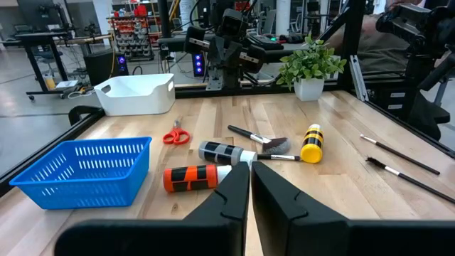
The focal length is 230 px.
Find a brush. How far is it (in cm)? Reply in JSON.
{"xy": [275, 146], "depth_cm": 41.7}
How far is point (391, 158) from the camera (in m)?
0.385
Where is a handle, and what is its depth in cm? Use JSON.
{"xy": [245, 134], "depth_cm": 48.2}
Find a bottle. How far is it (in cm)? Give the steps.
Position in the image: (311, 146)
Endpoints: (303, 142), (321, 144)
Size in pixels = sqrt((321 - 303)^2 + (144 - 142)^2) = 18 px
Actual size ≈ 3.0 cm
Distance = focal length * actual size / size in pixels = 230 * 3.0 / 18 = 38.3 cm
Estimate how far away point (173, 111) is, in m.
0.642
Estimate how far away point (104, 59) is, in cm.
419.0
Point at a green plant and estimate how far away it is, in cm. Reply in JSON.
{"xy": [311, 63], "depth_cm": 59.7}
